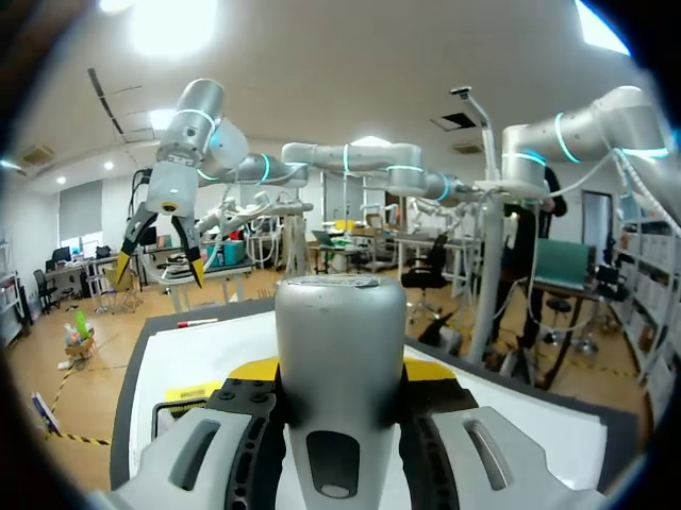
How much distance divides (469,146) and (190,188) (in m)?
4.617

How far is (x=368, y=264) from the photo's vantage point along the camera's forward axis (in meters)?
4.500

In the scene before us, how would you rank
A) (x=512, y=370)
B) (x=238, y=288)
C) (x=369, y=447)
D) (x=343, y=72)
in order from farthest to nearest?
(x=343, y=72)
(x=238, y=288)
(x=512, y=370)
(x=369, y=447)

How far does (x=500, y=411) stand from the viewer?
0.238 m

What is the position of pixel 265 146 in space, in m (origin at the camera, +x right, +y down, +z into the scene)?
(-1.572, -2.288, 3.771)

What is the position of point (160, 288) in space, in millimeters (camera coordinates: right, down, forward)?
(-3645, 497, 3287)

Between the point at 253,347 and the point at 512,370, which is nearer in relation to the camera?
the point at 253,347

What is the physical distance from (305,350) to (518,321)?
2.274 m

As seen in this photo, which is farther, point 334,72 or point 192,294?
point 192,294

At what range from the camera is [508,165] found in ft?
1.347

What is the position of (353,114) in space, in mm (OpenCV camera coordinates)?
(111, -2166, 2755)

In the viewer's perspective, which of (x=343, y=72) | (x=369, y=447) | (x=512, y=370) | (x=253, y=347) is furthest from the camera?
(x=343, y=72)

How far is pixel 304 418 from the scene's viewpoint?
0.233 ft

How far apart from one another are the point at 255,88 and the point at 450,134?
309.4 centimetres

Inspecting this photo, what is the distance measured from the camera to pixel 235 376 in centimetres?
7.8

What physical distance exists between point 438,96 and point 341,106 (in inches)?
51.60

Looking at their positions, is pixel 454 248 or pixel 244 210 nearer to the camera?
pixel 244 210

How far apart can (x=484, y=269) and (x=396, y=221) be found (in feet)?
15.352

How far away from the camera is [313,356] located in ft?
0.227

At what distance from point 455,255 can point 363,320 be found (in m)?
3.191

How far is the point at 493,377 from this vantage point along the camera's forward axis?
1.063ft

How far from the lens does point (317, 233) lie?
107.11 inches

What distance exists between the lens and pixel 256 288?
334.2 cm
